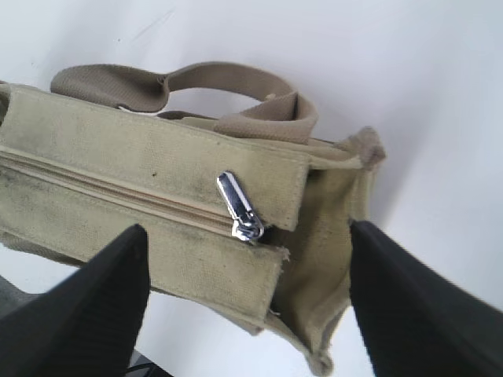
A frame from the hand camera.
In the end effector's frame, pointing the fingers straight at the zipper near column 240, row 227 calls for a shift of 0.1 in to the left and 1.3 in down.
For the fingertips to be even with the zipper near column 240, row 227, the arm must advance 2.6 in.
